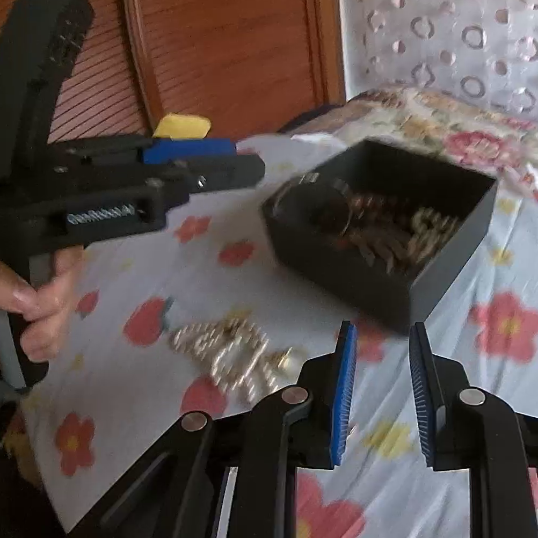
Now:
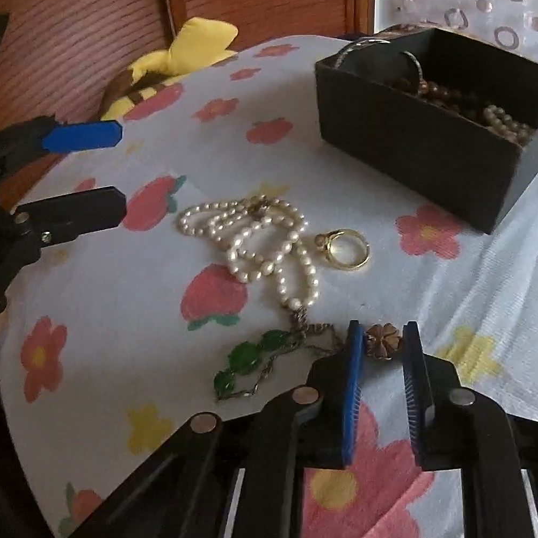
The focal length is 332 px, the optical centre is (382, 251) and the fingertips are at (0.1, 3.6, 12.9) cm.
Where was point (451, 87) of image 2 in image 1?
[388, 194]
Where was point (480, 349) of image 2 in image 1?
[397, 434]
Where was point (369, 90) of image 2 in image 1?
[299, 237]
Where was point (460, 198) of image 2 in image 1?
[386, 309]
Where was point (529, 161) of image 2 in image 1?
[437, 272]
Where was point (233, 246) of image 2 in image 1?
[214, 364]
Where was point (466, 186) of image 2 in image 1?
[388, 300]
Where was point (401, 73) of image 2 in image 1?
[337, 198]
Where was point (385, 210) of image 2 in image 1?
[326, 326]
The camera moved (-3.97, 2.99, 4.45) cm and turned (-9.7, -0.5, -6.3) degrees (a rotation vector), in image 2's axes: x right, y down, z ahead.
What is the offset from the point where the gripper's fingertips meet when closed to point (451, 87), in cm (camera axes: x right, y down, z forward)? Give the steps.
Same point in image 1: (388, 194)
Lens distortion: too large to triangulate
Depth by eye ≈ 24.0 cm
Right of the camera ≈ 5.5 cm
Down from the camera ≈ -13.2 cm
Offset = (right, down, depth) - fingertips = (5.5, -13.2, 24.0) - (0.1, 3.6, 12.9) = (5.4, -16.8, 11.1) cm
Would the fingertips close on that exact spot? no
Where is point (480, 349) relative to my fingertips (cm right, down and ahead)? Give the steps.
Same point in image 1: (397, 434)
Lens distortion: large, but it has little effect on this depth
Corrected for the turn = (397, 434) rotated by (9.7, 0.5, 6.3) degrees = (383, 367)
Disparity in x = 383 - 480 = -97 px
Pixels from centre = 383 - 382 = 1 px
Depth = (focal length · move right - pixels from centre · move ahead) / disparity = (332 · (-3.97) - 1 · 4.45) / (-97) = (-1318.04 - 4.45) / (-97) = -1322.49 / (-97) = 13.6 cm
Right of the camera ≈ 4.2 cm
Down from the camera ≈ 4.3 cm
Offset = (right, down, depth) - fingertips = (4.2, 4.3, 13.6) - (0.1, 3.6, 12.9) = (4.1, 0.7, 0.7) cm
Would the fingertips close on that exact spot? maybe
